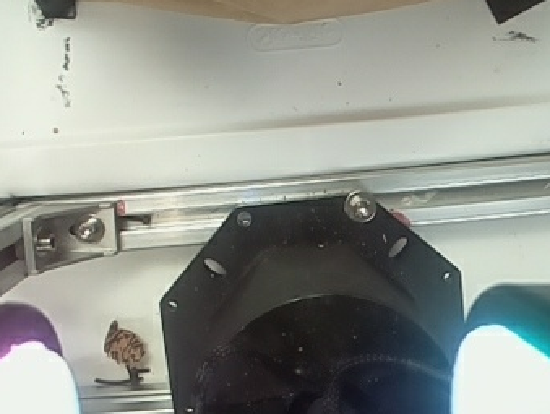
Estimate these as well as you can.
- Range to the point at (232, 179)?
- Around 30.9 cm.
- Range to the point at (120, 114)?
- Around 30.3 cm.
- Range to the point at (141, 208)?
- Around 31.4 cm.
- Range to the point at (437, 62)?
- Around 29.6 cm.
- Range to the point at (28, 21)?
- Around 29.4 cm.
